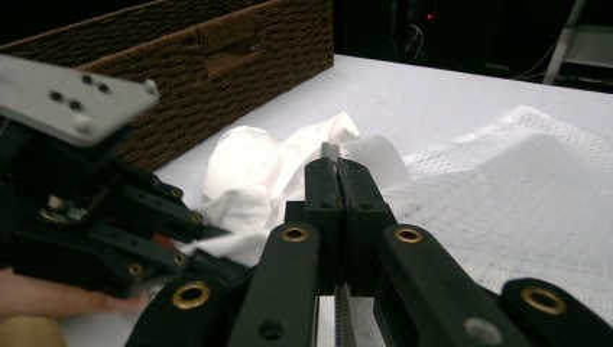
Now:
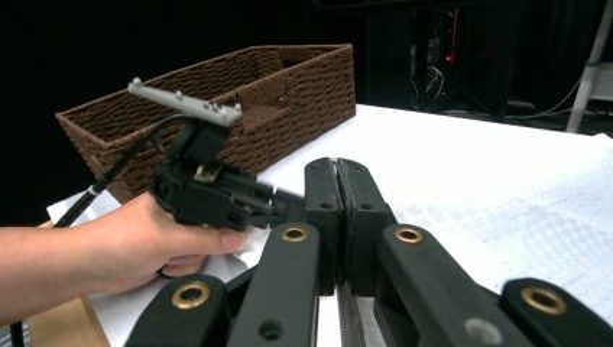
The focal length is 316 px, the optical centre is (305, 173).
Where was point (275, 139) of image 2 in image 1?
[244, 88]
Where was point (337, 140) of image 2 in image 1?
[314, 93]
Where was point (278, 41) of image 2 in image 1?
out of view
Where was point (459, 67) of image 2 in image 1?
[439, 27]
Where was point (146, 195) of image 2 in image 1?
hidden
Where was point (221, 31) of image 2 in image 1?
out of view
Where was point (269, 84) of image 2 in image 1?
[236, 22]
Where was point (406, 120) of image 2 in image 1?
[388, 72]
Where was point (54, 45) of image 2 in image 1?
out of view
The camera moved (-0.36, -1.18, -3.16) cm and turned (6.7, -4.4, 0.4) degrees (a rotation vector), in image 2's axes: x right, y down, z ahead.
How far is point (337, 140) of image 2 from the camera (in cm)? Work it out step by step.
In image 1: (314, 93)
Lens distortion: small
Corrected for the turn = (314, 93) rotated by (-6.7, 4.4, -0.4) degrees = (338, 131)
Disparity in y = 131 - 140 = -9 px, too small to triangulate
Estimated depth ≈ 48.2 cm
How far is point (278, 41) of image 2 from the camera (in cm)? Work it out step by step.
In image 1: out of view, so can't triangulate
Estimated depth ≈ 119.6 cm
